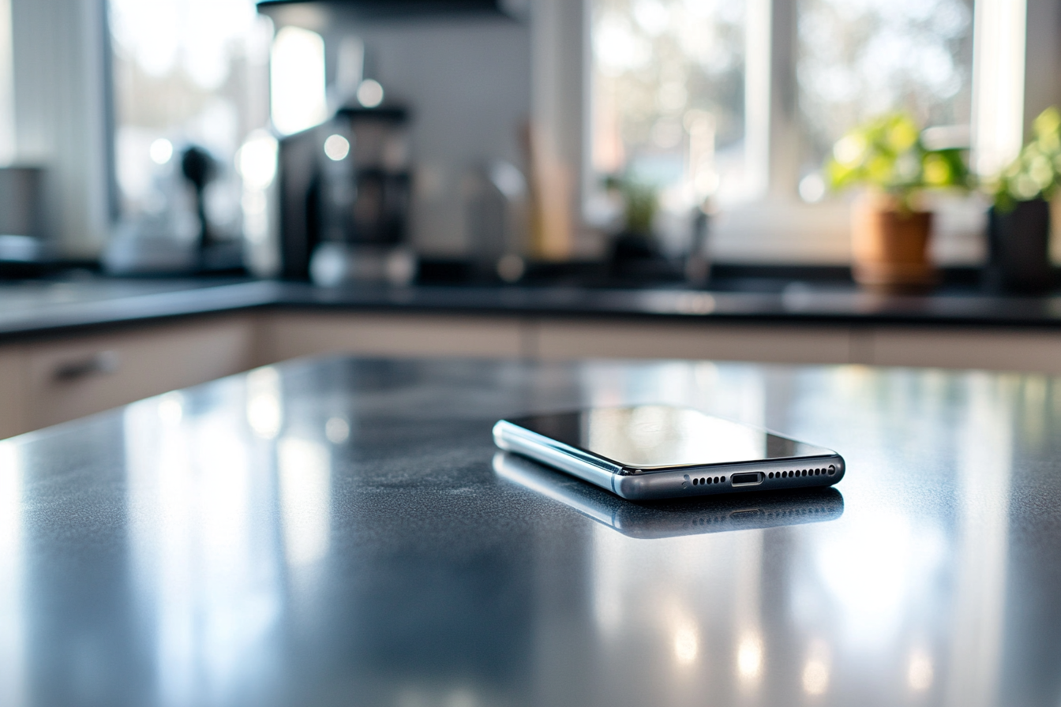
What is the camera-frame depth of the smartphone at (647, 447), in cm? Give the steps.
Opposite edges: (508, 451), (837, 453)
Physical size across the line of sight ≈ 20.8 cm
Apparent size = √((837 − 508)² + (453 − 451)²) = 329 px
Focal length ≈ 1000 px
Distance = focal length × physical size / apparent size = 1000 × 20.8 / 329 = 63.2 cm
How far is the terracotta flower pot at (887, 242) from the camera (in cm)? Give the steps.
Opposite edges: (888, 194), (888, 292)
Physical size across the line of sight ≈ 22.5 cm
Apparent size = 292 − 194 = 98 px
Distance = focal length × physical size / apparent size = 1000 × 22.5 / 98 = 229.6 cm
